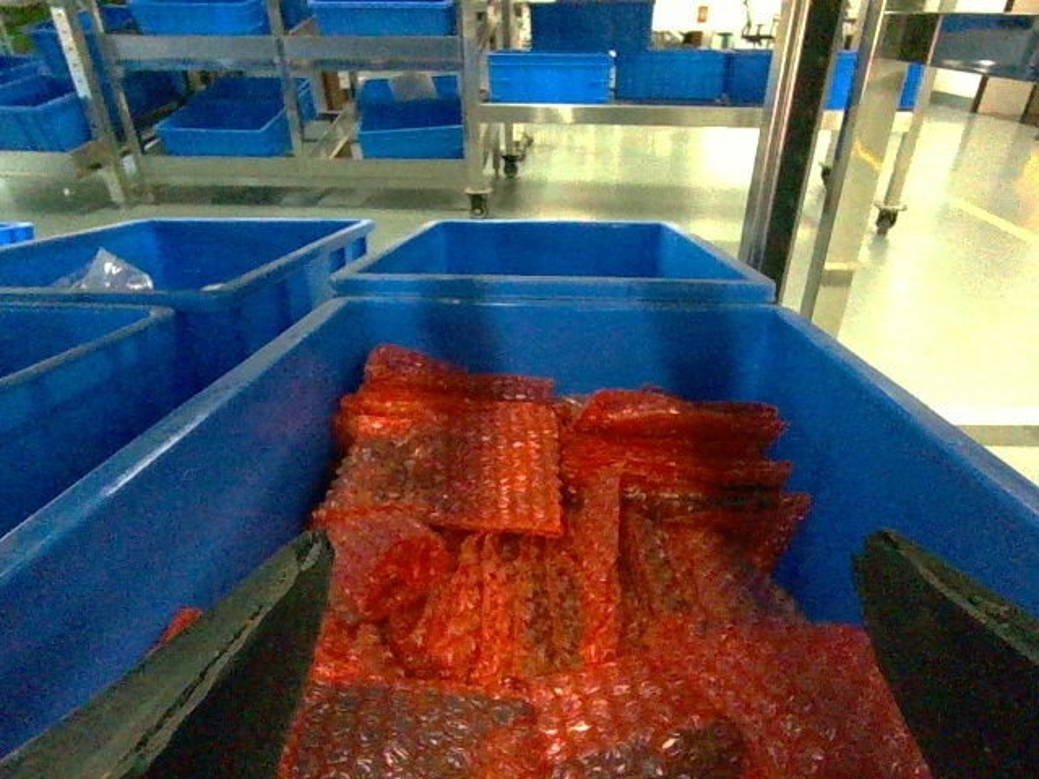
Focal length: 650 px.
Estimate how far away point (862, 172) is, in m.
0.677
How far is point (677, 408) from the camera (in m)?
0.421
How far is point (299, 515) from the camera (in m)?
0.388
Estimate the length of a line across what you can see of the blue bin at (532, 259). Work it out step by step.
Real size ≈ 34.9 cm
Endpoints: (371, 257), (741, 263)
Size in pixels = √((741 - 371)² + (263 - 257)²) = 370 px
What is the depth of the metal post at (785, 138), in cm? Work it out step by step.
Real size ≈ 5.6 cm
Endpoints: (762, 133), (814, 145)
Size in pixels = √((814 - 762)² + (145 - 133)²) = 53 px
Distance = focal length × real size / size in pixels = 650 × 5.6 / 53 = 68.7 cm
